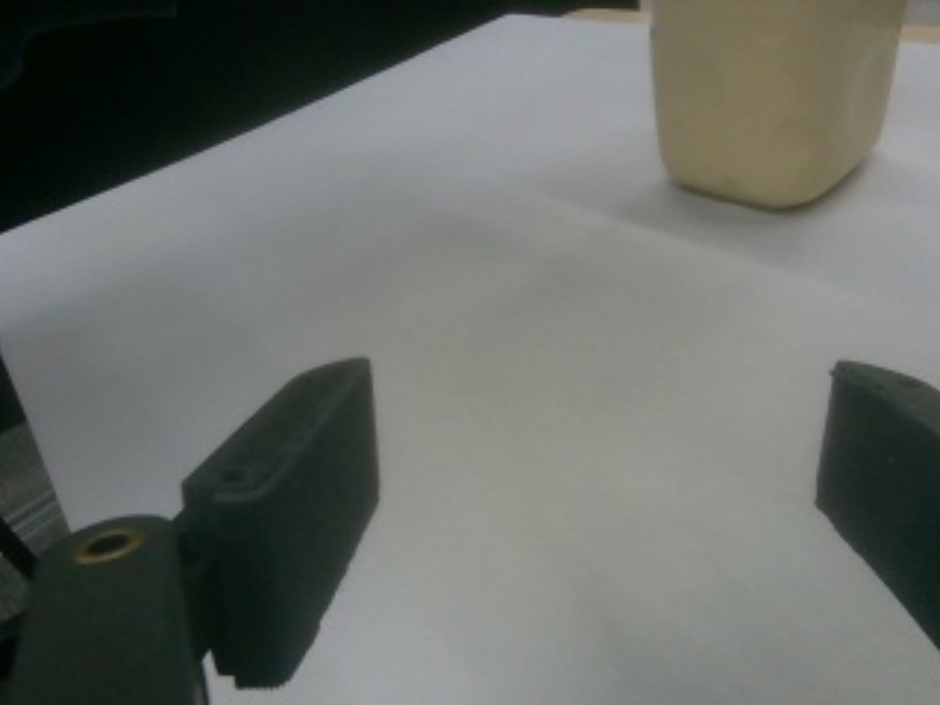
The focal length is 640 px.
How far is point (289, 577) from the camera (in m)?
0.07
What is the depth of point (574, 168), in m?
0.35
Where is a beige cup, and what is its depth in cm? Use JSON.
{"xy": [771, 66], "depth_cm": 23.8}
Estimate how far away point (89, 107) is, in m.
1.01
